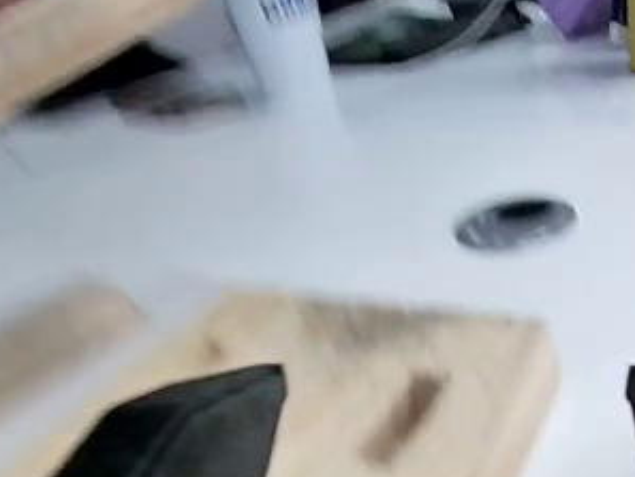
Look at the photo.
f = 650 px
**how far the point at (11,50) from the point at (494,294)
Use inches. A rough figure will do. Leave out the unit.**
7

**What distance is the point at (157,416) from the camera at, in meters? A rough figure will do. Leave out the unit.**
0.08

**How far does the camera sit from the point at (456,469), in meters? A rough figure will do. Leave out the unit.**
0.14

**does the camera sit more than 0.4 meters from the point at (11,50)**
No.

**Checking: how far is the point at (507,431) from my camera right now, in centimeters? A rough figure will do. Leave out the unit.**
15

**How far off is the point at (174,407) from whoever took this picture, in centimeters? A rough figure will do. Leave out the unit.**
8

